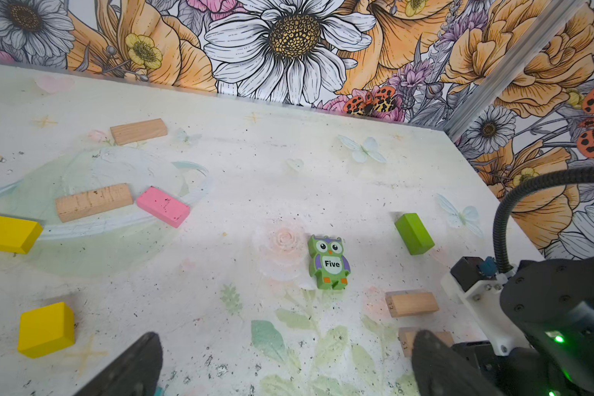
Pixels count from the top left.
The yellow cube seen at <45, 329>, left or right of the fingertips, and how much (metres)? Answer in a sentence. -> Seen from the wrist camera, the yellow cube seen at <45, 329> is offset from the fingertips by 0.205 metres to the left.
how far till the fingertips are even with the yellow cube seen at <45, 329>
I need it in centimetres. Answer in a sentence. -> Looking down the gripper's axis, the fingertips are behind the yellow cube seen at <45, 329> by 9.2 centimetres.
